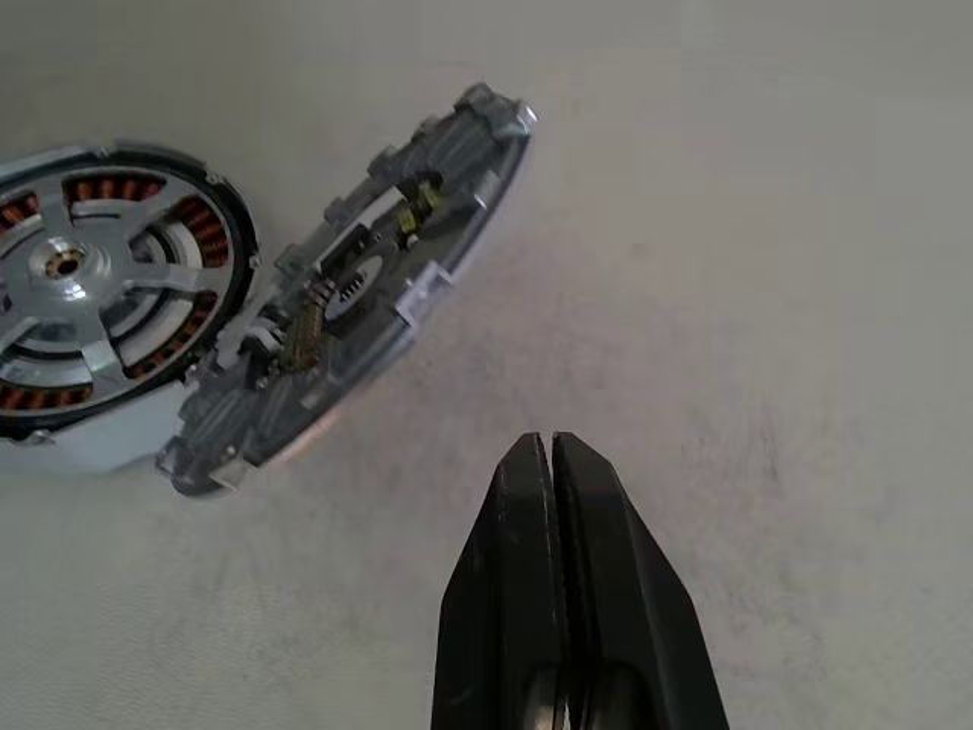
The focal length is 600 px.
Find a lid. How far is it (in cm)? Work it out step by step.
Location: (458, 183)
Opposite edges: (172, 479), (530, 109)
Span in pixels = sqrt((530 - 172)^2 + (479 - 109)^2) = 515 px
Real span ≈ 10.7 cm
Depth = focal length * real span / span in pixels = 600 * 10.7 / 515 = 12.5 cm
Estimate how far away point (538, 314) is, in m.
0.18
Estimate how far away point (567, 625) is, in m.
0.07
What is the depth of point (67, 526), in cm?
14.0
